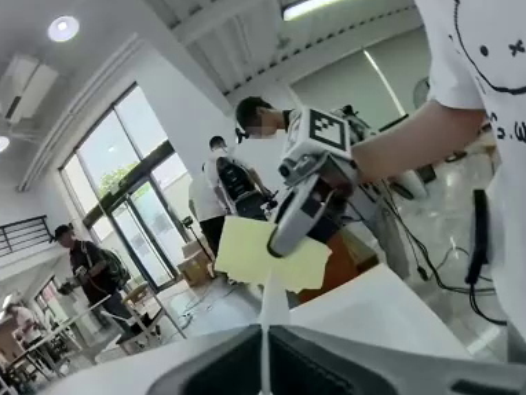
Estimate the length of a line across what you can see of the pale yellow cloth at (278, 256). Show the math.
Physical size ≈ 12.9 cm
Opposite edges: (221, 244), (324, 267)
Size in the image = √((324 - 221)² + (267 - 244)²) = 106 px
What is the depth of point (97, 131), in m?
4.006
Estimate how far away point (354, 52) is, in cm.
310.5
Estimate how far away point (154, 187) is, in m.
4.273
